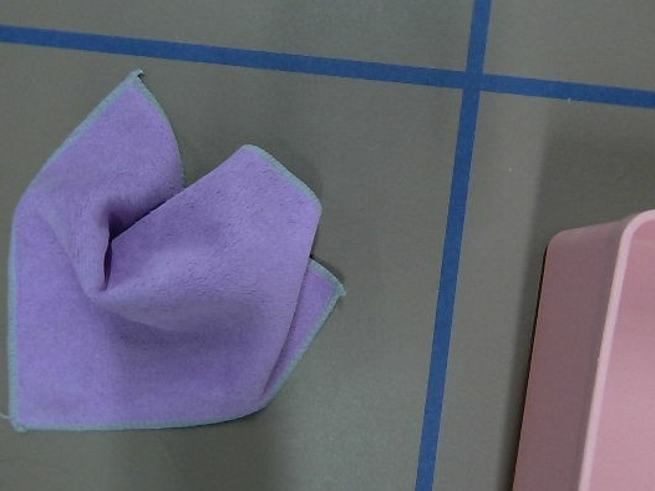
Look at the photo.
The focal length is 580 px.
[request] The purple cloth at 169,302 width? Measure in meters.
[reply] 0.18
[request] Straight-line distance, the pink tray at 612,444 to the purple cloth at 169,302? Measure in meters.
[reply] 0.27
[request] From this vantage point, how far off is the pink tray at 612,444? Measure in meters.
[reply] 0.34
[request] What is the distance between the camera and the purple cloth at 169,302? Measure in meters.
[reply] 0.28
